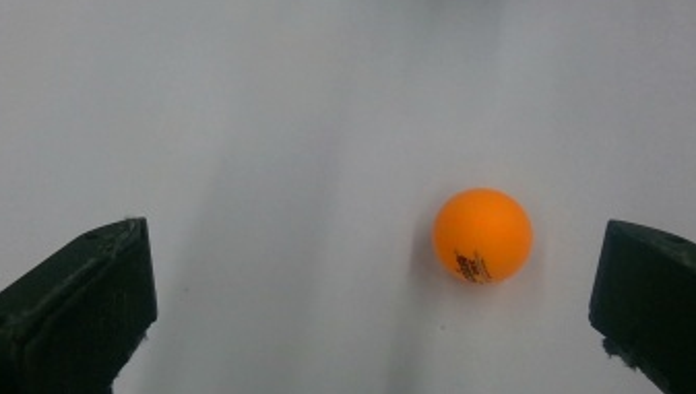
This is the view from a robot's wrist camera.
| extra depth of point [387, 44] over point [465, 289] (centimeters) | 6 |
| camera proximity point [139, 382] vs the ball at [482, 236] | ball at [482, 236] |
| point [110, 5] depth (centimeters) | 32 |
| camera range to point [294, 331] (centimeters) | 21 |
